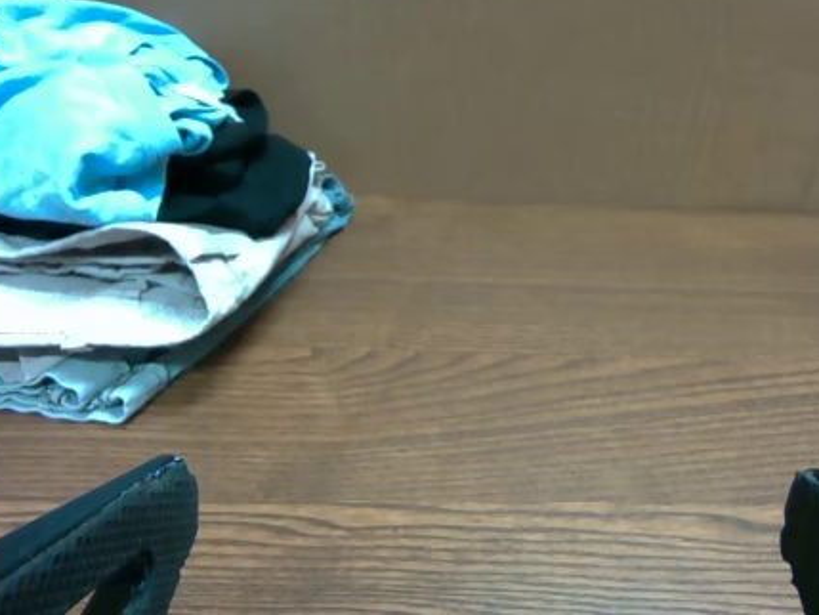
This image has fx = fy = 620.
How far am I from the black garment seen at (235, 186), measured at the fingertips?
A. 18.0 cm
B. 35.5 cm
B
